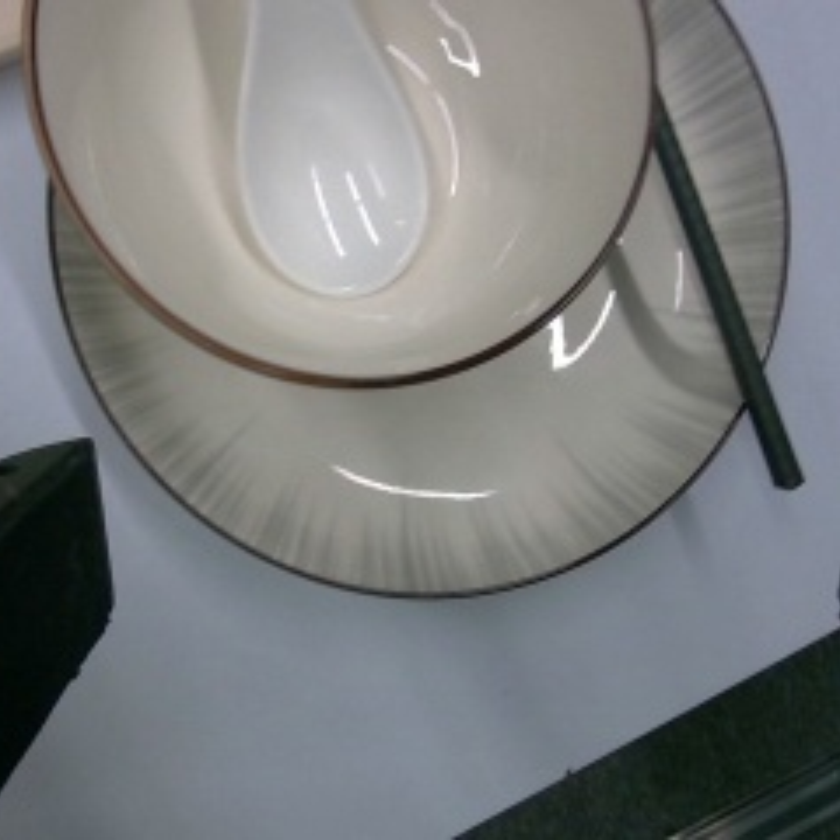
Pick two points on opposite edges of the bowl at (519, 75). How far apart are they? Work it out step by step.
Physical size ≈ 10.5 cm
Edges: (61, 194), (635, 194)
Size in pixels = 635 - 61 = 574 px
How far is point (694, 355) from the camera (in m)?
0.208
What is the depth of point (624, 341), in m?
0.214
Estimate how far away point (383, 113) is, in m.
0.176
